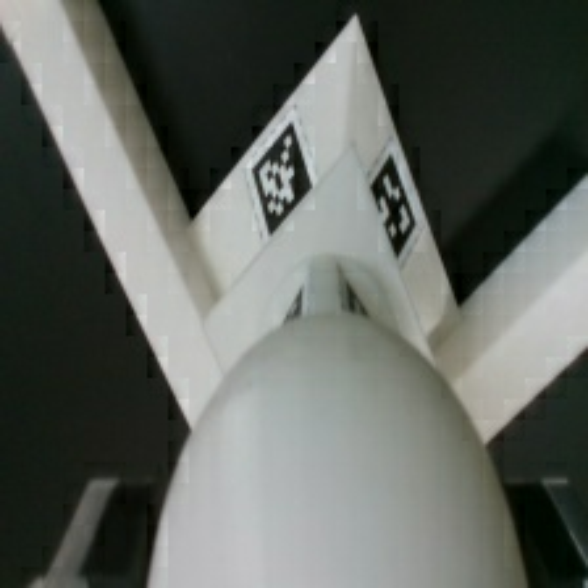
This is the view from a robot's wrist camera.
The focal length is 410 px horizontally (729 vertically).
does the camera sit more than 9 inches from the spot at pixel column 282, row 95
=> No
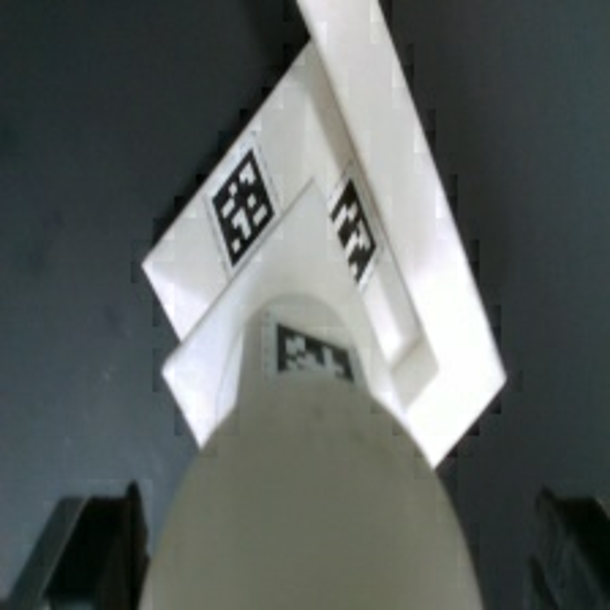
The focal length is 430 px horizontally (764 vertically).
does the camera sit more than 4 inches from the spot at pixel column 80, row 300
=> Yes
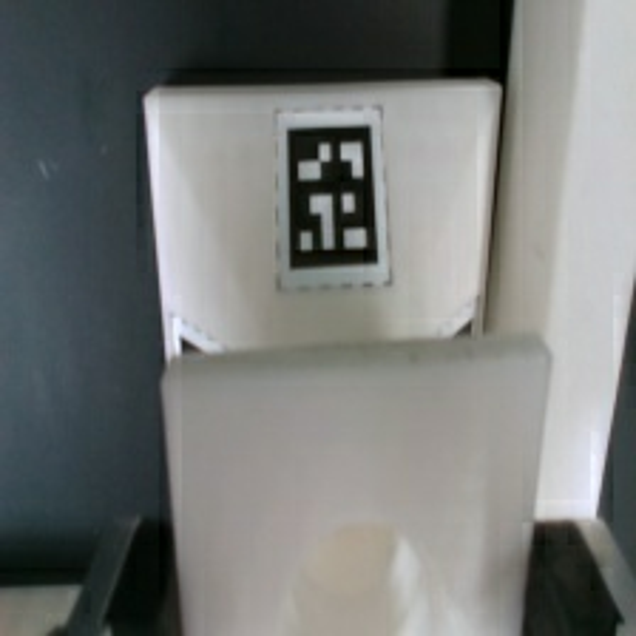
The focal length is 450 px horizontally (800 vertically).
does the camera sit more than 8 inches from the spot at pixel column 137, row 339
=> No
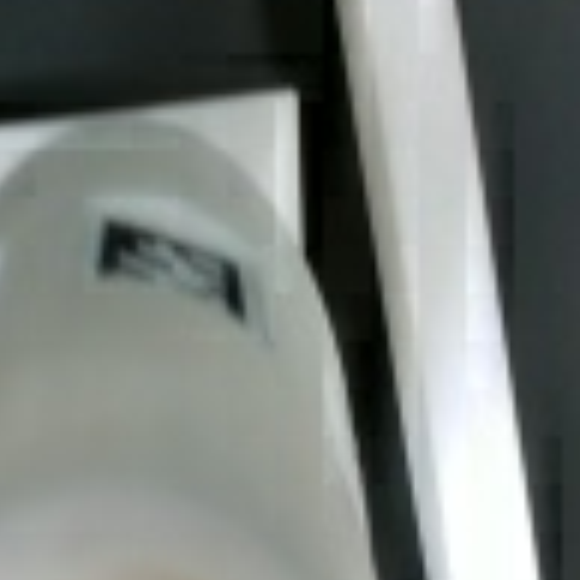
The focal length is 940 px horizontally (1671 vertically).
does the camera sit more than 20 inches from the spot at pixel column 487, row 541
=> No
